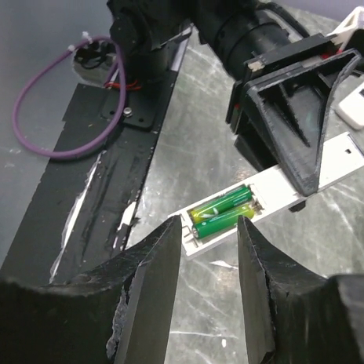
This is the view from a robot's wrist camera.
Along the tool axis, the remote at 339,161 sits beyond the tool tip by 3 inches.
With respect to the fingers, the remote at 339,161 is located on the right.
